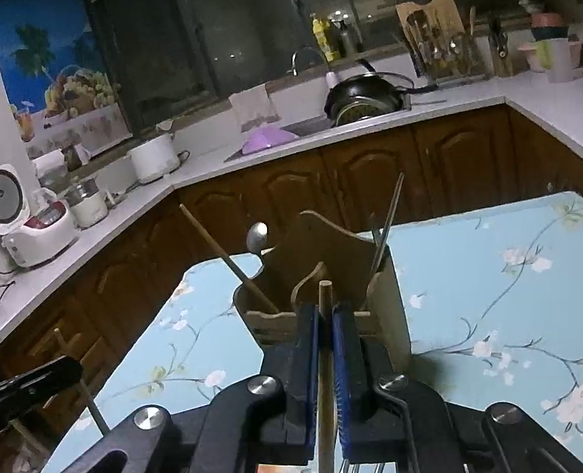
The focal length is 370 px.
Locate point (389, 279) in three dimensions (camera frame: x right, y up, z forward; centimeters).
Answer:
(8.4, -3.8, 30.8)

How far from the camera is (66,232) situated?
1126mm

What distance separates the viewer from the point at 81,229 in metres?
1.339

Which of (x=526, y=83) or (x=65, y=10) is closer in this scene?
(x=526, y=83)

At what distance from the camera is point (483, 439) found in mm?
58

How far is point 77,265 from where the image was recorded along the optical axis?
100.8 cm

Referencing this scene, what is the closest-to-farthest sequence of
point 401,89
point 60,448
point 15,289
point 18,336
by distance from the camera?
point 60,448 < point 18,336 < point 15,289 < point 401,89

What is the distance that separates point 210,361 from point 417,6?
1.523 m

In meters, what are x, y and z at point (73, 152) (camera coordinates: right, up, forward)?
(-1.068, 0.386, 1.523)

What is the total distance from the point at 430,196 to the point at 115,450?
1.292 m

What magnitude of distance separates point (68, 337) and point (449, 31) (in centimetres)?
178.6

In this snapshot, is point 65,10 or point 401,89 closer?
point 401,89

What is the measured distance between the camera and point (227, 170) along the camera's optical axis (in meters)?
1.399

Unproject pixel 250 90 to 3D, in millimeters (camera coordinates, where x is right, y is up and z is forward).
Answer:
(-224, 762, 1819)

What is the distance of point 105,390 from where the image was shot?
0.468 meters

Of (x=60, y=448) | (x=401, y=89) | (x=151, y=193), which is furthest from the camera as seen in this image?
(x=151, y=193)

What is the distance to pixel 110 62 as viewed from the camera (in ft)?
6.356

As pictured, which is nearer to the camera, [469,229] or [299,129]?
[469,229]

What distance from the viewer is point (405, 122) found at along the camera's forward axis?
1124mm

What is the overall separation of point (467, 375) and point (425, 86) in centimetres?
134.8

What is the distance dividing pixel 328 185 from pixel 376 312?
106.8cm

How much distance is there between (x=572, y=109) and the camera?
67.1 centimetres

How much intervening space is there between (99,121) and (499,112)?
1.977 m
